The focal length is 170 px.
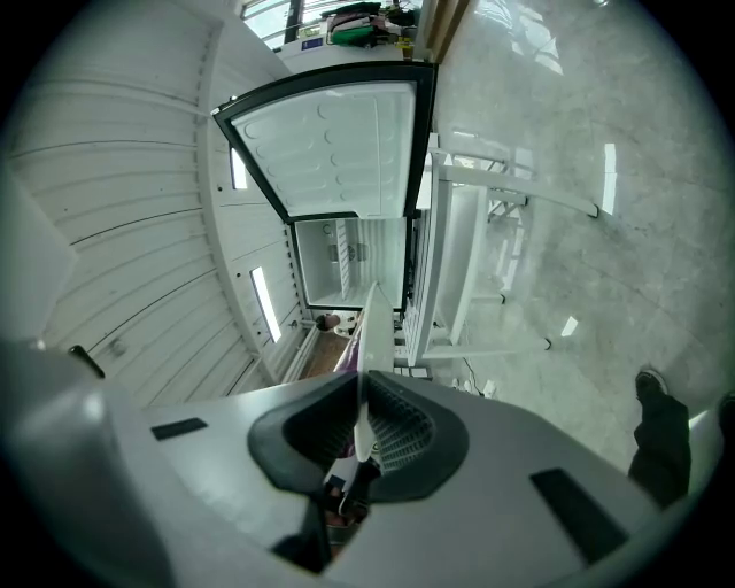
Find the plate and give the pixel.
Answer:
(371, 333)

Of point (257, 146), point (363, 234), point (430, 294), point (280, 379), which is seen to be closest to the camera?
point (257, 146)

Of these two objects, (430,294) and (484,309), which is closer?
(430,294)

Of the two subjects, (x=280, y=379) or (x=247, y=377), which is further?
(x=280, y=379)

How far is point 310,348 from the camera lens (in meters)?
3.727

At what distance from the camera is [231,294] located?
1.913 m

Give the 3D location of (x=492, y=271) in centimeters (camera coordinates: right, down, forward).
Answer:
(103.7, -15.4, 125.0)

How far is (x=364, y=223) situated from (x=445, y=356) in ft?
2.371

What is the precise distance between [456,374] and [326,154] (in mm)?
2275

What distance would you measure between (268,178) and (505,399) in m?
1.753

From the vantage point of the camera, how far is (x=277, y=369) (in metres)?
2.969

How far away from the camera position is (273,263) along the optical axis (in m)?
2.991

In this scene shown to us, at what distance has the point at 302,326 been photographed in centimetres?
412.3

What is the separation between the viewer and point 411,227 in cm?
59.4

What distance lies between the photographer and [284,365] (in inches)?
125.36

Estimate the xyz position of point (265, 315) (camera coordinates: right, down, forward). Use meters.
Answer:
(-1.441, 0.358, 2.263)

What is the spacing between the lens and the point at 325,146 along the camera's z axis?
32.4 centimetres

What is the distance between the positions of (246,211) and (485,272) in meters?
3.095
